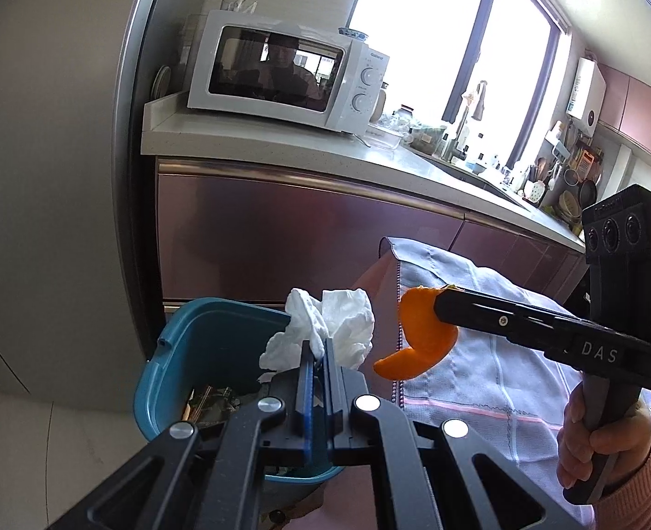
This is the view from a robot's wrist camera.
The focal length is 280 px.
[INFO] the white microwave at (284,69)/the surface at (408,360) closer to camera: The surface at (408,360)
[INFO] the surface at (490,69)/the crumpled white tissue at (328,330) closer to camera: The crumpled white tissue at (328,330)
[INFO] the counter at (267,144)/the teal trash bin at (202,342) closer to camera: The teal trash bin
[INFO] the surface at (404,40)/the surface at (172,175) closer to camera: The surface at (172,175)
[INFO] the surface at (82,336)/the surface at (358,108) closer to camera: The surface at (82,336)
[INFO] the surface at (87,169) depth estimate: 0.277 m
